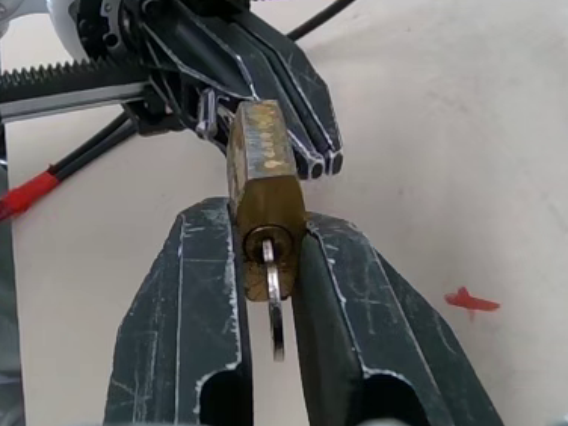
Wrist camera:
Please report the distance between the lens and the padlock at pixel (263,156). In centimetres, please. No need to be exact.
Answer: 9 centimetres
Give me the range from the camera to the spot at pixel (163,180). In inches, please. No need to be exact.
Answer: 12 inches
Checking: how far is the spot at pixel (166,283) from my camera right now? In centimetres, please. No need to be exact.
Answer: 7 centimetres
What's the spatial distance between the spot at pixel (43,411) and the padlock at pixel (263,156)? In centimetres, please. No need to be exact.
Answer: 19 centimetres
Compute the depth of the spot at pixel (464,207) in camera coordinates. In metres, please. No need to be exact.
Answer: 0.23 metres
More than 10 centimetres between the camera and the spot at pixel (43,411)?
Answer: Yes
